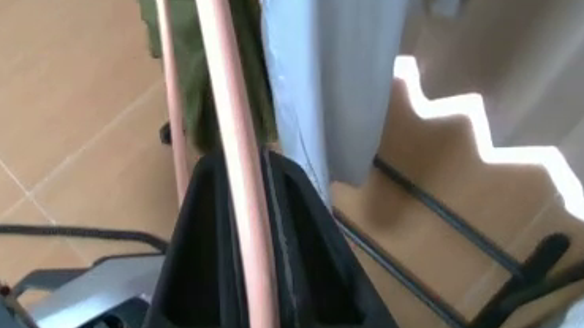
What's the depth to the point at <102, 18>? 134.3 cm
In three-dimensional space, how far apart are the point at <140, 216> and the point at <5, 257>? 32.8 cm
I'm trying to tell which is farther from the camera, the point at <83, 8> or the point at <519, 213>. The point at <83, 8>
